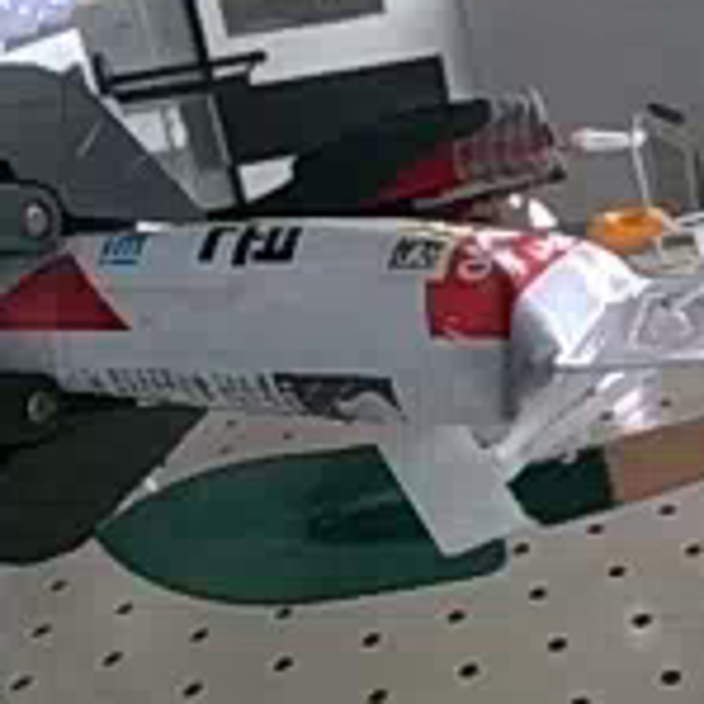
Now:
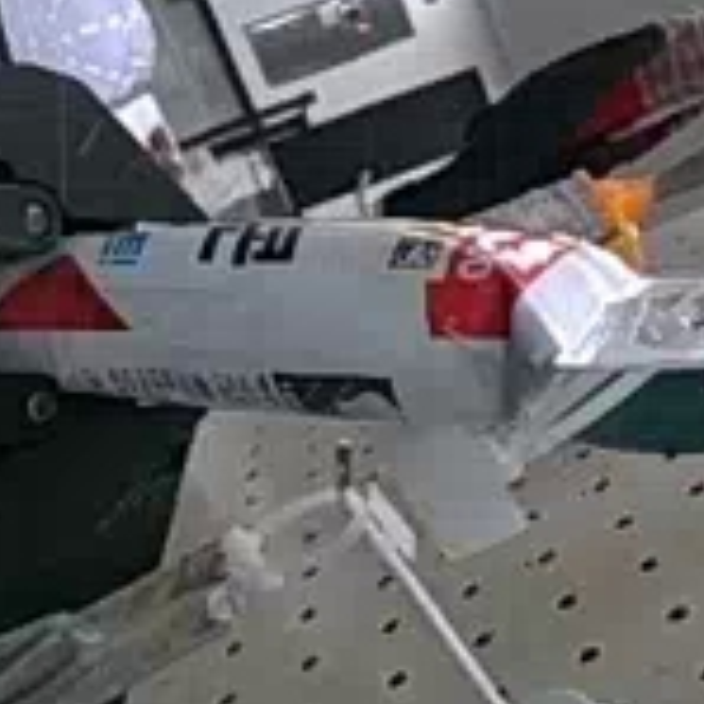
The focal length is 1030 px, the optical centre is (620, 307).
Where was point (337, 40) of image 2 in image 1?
[306, 2]
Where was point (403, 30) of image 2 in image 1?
[375, 5]
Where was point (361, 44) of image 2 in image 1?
[329, 11]
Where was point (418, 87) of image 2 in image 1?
[378, 64]
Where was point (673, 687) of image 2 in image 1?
out of view
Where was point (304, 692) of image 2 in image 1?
out of view
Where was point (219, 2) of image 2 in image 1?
out of view
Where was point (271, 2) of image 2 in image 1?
out of view
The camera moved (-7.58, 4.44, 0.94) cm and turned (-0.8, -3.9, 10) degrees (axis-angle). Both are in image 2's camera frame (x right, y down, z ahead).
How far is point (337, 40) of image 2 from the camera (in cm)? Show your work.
Match in image 1: (306, 2)
Lens distortion: small
With the camera's turn undone = (306, 2) rotated by (0.8, 3.9, -10) degrees = (332, 45)
Disparity in x = 332 − 337 = -5 px, too small to triangulate
Depth ≈ 829.0 cm
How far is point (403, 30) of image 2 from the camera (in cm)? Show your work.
Match in image 1: (375, 5)
Lens distortion: small
With the camera's turn undone = (375, 5) rotated by (0.8, 3.9, -10) degrees = (398, 35)
Disparity in x = 398 − 403 = -5 px, too small to triangulate
Depth ≈ 825.1 cm
